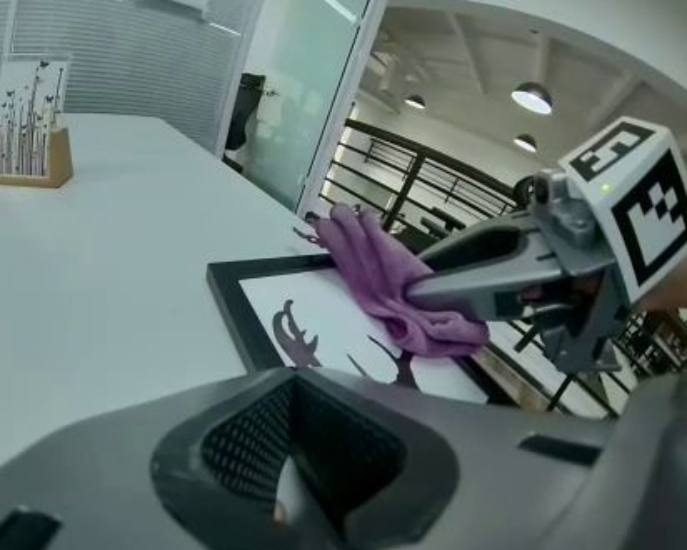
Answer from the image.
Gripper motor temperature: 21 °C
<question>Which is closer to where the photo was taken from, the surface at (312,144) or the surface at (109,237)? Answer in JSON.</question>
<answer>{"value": "surface at (109,237)"}</answer>
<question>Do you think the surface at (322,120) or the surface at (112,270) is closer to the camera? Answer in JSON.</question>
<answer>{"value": "surface at (112,270)"}</answer>
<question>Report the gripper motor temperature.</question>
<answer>It is 21 °C.</answer>
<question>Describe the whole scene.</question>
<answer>A gripper with black-and-white markers on it holds a purple cloth against a framed picture on a white table. A small wooden-based item with thin dark stems stands at the left of the table. Behind it are a glass door, window blinds, dark railings and hanging ceiling lamps.</answer>
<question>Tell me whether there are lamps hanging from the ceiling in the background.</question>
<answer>Yes, there are lamps hanging from the ceiling.</answer>
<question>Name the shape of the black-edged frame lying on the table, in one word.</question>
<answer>Rectangle</answer>
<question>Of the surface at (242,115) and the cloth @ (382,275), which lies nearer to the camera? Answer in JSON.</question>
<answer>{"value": "cloth @ (382,275)"}</answer>
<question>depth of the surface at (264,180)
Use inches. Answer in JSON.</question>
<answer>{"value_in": 91.4}</answer>
